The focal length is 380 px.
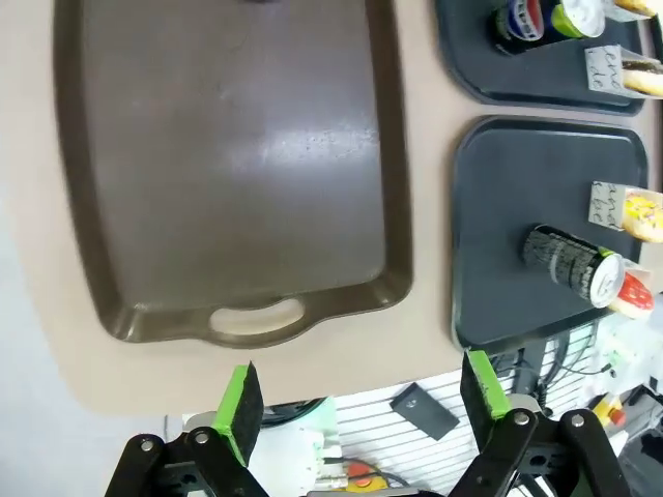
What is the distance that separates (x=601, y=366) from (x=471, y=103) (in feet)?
2.21

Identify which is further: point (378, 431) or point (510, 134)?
point (378, 431)

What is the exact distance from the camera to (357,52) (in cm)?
29.1

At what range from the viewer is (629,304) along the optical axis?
320 millimetres

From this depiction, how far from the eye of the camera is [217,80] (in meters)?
0.27

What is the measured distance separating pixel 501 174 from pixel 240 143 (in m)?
0.26

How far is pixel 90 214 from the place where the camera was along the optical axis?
0.28m

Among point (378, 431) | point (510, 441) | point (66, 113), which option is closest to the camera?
point (510, 441)

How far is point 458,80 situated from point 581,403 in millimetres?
788

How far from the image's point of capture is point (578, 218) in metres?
0.39

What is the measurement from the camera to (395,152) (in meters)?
0.33

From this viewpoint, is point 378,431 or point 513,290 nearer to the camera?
point 513,290

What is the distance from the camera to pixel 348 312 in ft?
1.18

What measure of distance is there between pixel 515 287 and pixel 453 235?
4.66 inches

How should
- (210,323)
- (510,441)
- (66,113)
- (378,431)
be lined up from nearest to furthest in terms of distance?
(510,441), (66,113), (210,323), (378,431)

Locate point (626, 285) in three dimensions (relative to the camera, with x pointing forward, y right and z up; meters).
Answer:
(0.321, 0.336, -0.032)

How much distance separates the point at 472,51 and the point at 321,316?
0.974 feet

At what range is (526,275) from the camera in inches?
15.74

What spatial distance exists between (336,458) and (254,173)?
20.22 inches

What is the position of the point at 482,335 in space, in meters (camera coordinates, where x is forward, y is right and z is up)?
(0.416, 0.189, -0.095)

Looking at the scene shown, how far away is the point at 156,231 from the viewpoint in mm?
298

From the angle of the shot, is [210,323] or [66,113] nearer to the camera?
[66,113]

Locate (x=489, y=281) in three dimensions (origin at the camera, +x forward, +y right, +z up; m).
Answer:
(0.392, 0.185, -0.027)
